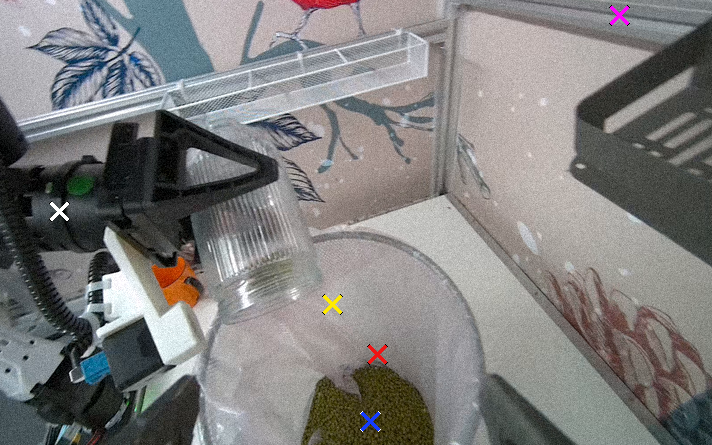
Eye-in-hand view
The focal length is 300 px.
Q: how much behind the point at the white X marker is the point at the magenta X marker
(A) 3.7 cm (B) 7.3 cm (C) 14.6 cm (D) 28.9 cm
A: (C)
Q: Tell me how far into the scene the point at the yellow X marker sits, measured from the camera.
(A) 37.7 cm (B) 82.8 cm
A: (A)
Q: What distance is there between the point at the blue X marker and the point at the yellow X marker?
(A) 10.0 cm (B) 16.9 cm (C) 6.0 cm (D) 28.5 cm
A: (B)
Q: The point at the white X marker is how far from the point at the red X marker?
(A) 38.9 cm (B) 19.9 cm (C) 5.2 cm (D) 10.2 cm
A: (A)
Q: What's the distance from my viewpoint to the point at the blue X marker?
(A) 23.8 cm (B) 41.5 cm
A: (B)
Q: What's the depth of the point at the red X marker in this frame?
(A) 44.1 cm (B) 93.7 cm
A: (A)
